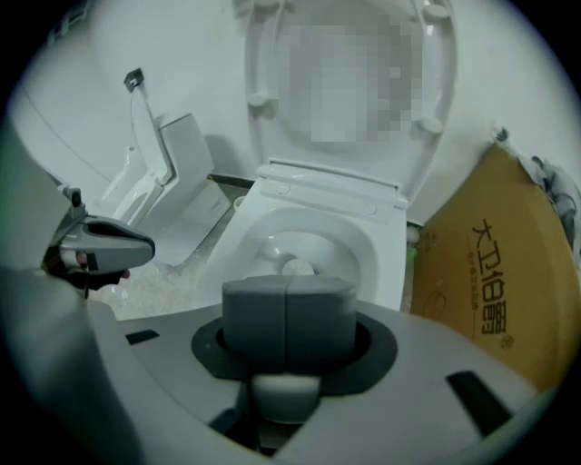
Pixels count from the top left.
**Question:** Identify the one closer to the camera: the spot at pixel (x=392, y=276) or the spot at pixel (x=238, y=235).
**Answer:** the spot at pixel (x=392, y=276)

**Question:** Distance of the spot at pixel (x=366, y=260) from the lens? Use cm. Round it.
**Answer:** 26 centimetres

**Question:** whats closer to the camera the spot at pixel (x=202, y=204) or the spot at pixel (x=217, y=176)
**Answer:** the spot at pixel (x=202, y=204)

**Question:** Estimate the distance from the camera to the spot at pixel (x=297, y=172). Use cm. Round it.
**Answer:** 30 centimetres

